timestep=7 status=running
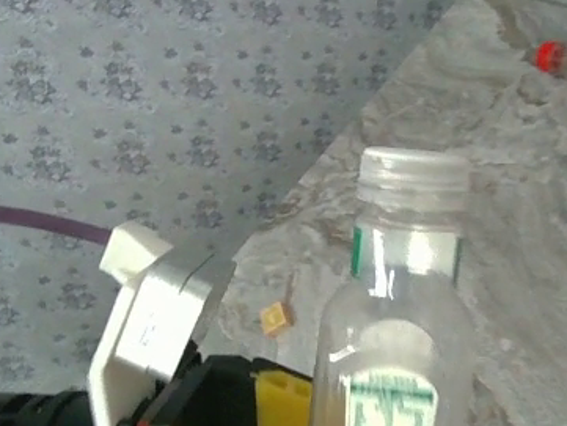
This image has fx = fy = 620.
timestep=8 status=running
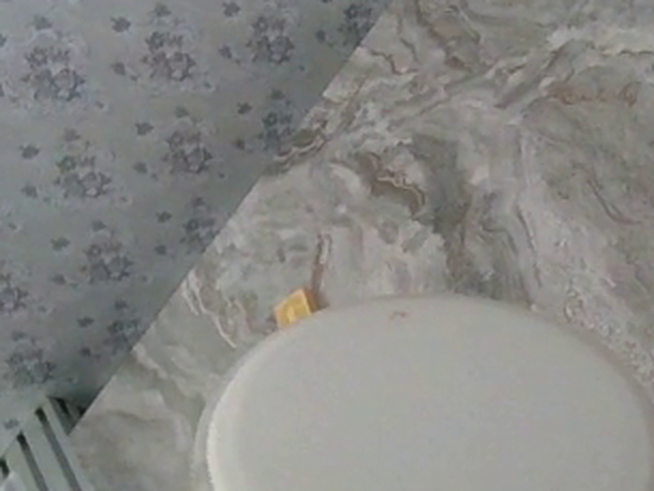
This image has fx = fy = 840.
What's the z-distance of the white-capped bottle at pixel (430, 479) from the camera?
Roughly 0.064 m from the viewpoint.

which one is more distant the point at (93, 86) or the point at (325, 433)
The point at (93, 86).

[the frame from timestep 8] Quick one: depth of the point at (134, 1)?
Maybe 0.627 m.

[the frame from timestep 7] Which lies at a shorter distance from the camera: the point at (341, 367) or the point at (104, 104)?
The point at (341, 367), I think.

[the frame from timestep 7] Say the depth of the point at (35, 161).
0.678 m from the camera.

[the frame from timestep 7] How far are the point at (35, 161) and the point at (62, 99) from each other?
0.071 m

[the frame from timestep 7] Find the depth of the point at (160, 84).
It's about 0.707 m away.

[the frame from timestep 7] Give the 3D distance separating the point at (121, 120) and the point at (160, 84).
Around 0.059 m, point to point.

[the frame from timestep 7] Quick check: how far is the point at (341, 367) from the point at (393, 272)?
Looks like 0.039 m.

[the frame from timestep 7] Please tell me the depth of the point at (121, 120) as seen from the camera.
0.705 m.

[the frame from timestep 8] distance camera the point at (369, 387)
The point at (369, 387) sits about 0.073 m away.

